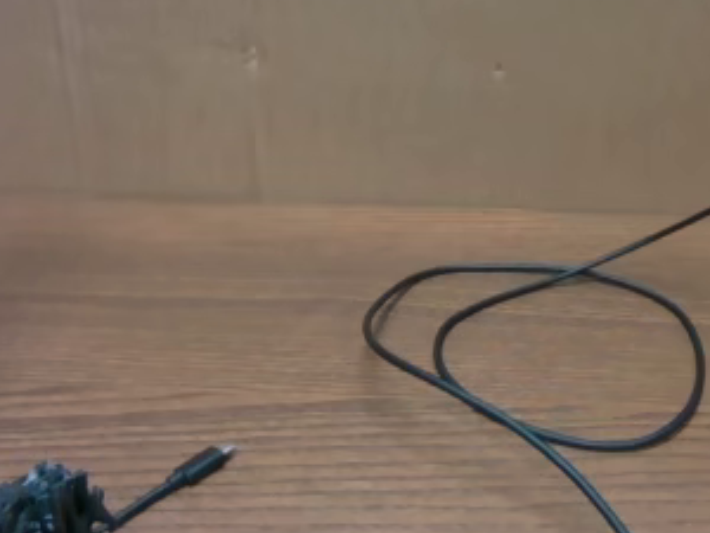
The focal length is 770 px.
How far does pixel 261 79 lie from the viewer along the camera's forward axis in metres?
0.61

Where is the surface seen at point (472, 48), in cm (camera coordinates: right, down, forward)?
(8.9, -16.4, 56.7)

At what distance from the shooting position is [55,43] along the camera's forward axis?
623 millimetres

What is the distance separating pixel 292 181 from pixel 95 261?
0.531ft

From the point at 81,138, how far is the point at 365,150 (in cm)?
23.1

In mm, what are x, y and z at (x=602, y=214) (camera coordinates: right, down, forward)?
(203, -42, 607)

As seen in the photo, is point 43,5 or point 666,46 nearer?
point 666,46

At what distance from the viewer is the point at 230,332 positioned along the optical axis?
47.8cm

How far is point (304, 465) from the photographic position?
37.4 cm

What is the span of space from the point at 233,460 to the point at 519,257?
0.26 meters

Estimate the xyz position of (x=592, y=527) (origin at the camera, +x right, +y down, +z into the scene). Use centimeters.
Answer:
(10.3, 11.3, 32.5)

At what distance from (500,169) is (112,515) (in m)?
0.38

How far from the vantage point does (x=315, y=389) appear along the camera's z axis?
16.74 inches

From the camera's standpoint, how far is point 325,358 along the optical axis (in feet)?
1.48

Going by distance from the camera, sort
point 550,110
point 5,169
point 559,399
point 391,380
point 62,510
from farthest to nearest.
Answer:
point 5,169 > point 550,110 > point 391,380 > point 559,399 > point 62,510

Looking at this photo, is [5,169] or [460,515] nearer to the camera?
[460,515]

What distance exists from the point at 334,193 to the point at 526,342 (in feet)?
0.81

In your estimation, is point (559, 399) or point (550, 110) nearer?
point (559, 399)

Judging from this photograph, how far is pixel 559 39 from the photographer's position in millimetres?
552

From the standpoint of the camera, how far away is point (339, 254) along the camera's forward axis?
56.3cm

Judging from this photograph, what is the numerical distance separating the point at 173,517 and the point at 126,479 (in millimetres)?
37

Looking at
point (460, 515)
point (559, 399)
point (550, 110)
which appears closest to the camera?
point (460, 515)

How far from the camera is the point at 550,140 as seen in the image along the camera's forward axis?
0.59 meters
